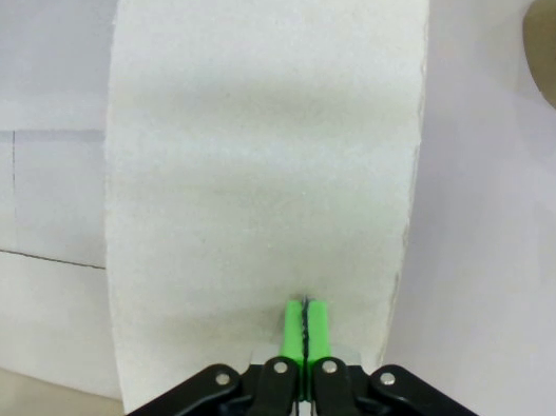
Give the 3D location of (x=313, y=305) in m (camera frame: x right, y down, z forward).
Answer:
(0.013, 0.037, 0.137)

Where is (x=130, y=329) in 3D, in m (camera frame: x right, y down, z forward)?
(-0.066, 0.054, 0.153)

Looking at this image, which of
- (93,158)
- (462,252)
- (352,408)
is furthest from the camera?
(462,252)

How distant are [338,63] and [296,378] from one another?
0.10m

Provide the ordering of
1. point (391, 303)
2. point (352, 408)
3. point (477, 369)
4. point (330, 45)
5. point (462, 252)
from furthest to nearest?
1. point (477, 369)
2. point (462, 252)
3. point (391, 303)
4. point (330, 45)
5. point (352, 408)

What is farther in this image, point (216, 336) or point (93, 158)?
point (93, 158)

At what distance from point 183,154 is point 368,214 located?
7.3cm

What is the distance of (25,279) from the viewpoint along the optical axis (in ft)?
0.82

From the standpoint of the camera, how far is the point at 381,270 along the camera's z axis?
143 mm

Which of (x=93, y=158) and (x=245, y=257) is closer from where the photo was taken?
(x=245, y=257)

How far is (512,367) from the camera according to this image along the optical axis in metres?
0.29

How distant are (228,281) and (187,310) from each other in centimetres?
2.3

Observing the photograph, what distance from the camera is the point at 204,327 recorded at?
0.15m

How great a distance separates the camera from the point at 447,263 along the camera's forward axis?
0.26m

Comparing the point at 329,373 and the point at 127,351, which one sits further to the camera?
the point at 127,351

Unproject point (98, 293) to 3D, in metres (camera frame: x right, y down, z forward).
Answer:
(-0.135, 0.063, 0.255)

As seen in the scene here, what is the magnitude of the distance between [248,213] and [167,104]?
0.05 meters

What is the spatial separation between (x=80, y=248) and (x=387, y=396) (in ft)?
0.78

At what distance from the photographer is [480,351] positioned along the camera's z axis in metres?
0.28

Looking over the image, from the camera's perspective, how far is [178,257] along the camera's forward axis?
0.14 meters

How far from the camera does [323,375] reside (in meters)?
0.09

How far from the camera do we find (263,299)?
0.484 feet
